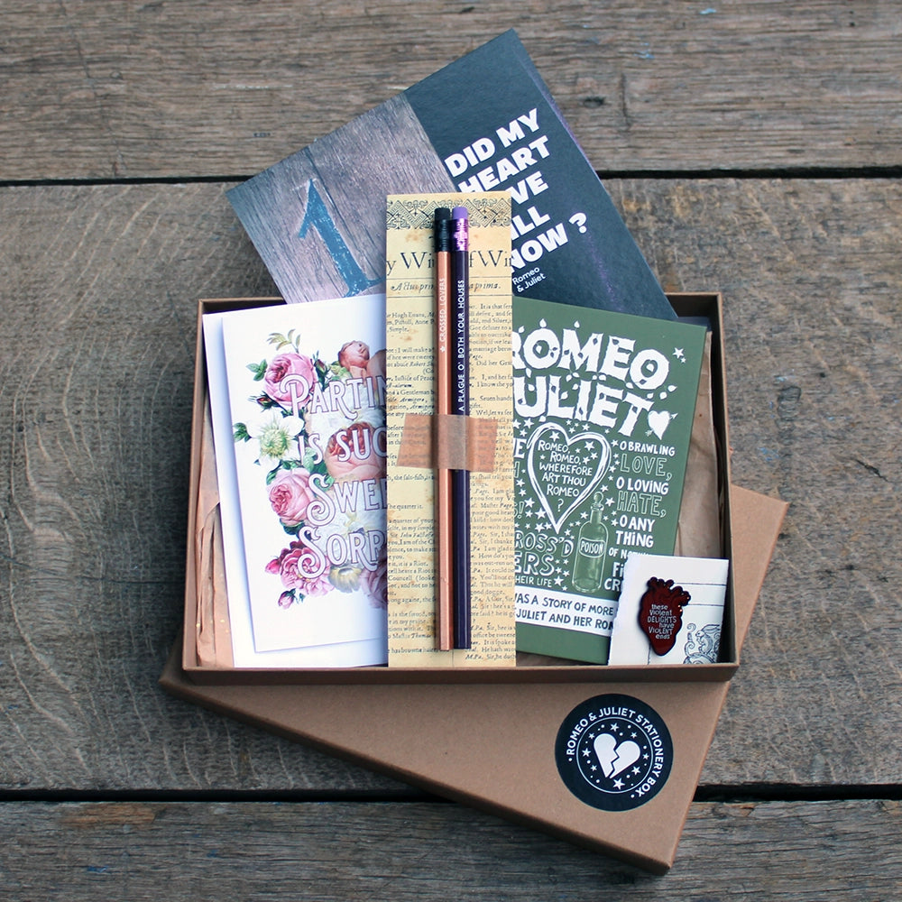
what is distance between the kraft cardboard box at pixel (x=526, y=725) and the vintage newspaper print card at pixel (x=669, y=611)
a: 7.9 cm
b: 16.0 cm
Answer: a
what is distance between the green notebook at pixel (x=594, y=462) and the black circular sticker at pixel (x=613, y=752)
a: 5.7 cm
b: 12.3 cm
Answer: b
what is distance between the paper band around pencil at pixel (x=448, y=442) and the floral greeting card at pixel (x=311, y=471)
a: 4.2 cm
b: 6.3 cm
Answer: b
